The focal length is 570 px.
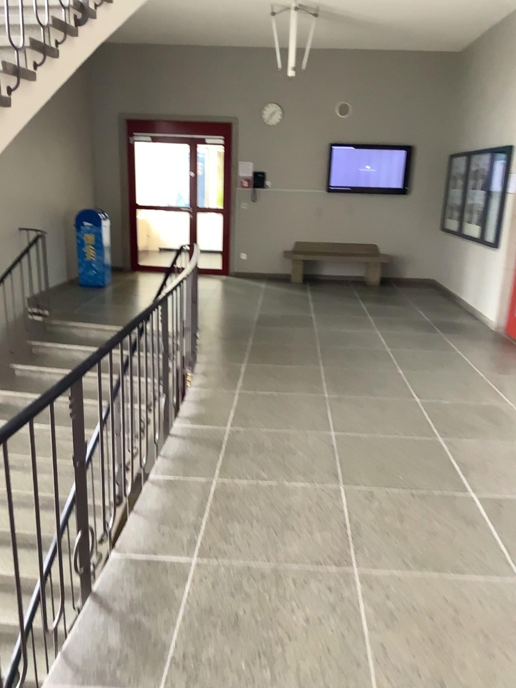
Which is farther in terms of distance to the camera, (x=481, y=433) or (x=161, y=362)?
(x=481, y=433)

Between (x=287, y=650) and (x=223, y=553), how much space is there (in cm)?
58

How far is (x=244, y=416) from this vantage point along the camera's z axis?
3.95 m

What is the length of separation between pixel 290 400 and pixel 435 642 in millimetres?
2321

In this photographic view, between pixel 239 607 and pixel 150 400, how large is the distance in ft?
4.35

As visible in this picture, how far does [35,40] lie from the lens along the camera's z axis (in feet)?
10.2

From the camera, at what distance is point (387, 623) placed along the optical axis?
2.13 meters

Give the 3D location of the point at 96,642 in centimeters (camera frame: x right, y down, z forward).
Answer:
(-56, 107, 199)

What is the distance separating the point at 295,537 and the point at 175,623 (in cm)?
73

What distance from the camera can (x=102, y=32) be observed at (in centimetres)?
394

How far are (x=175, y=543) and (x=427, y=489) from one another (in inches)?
54.6

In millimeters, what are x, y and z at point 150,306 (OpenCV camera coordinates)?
(-603, -170, 3234)

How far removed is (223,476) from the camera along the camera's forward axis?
3158 mm

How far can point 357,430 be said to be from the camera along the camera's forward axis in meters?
3.78

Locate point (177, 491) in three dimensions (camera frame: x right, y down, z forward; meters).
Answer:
(-0.42, 0.82, 3.00)

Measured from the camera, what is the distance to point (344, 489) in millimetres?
3045

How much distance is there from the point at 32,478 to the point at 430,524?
1889 millimetres

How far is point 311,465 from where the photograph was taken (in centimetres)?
330

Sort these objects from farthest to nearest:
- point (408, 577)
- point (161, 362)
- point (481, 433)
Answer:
point (481, 433), point (161, 362), point (408, 577)

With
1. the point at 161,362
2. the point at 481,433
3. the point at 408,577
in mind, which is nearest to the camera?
the point at 408,577

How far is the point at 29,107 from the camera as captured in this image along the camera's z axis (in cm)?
311

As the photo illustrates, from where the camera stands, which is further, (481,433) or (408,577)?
(481,433)
